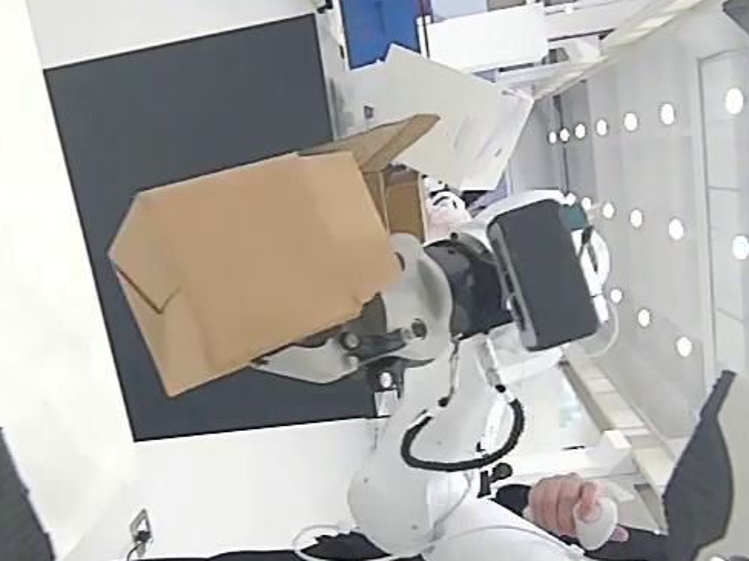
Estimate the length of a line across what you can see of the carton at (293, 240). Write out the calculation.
Actual span ≈ 8.3 cm
Endpoints: (260, 161), (330, 326)
Span in the image = sqrt((330 - 260)^2 + (326 - 161)^2) = 179 px
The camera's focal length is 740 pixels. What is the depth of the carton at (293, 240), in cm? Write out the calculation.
Distance from the camera = focal length * actual span / span in the image = 740 * 8.3 / 179 = 34.3 cm
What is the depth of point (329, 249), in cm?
34.8
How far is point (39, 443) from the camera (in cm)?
67.8
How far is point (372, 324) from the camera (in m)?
0.385
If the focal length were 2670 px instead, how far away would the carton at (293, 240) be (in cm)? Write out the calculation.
Distance from the camera = focal length * actual span / span in the image = 2670 * 8.3 / 179 = 123.8 cm
